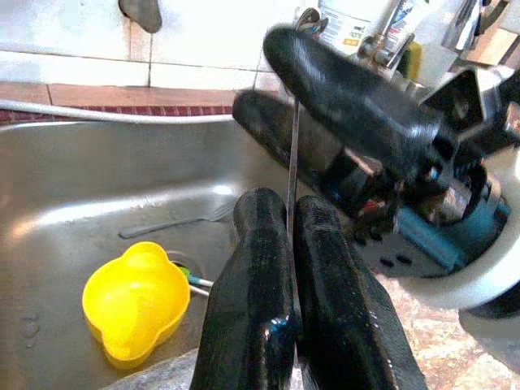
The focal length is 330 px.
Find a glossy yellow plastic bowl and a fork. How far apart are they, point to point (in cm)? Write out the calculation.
Glossy yellow plastic bowl: pixel (136, 296), depth ~ 37.7 cm
Fork: pixel (132, 231), depth ~ 46.6 cm
Gap in the image plane ~ 7.6 cm
Depth gap = 46.6 - 37.7 = 8.9 cm
Straight-line distance = sqrt(gap in the image plane**2 + depth gap**2) = sqrt(7.6**2 + 8.9**2) = 11.7 cm
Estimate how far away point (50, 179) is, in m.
0.405
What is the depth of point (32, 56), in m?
0.394
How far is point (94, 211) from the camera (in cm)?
45.9
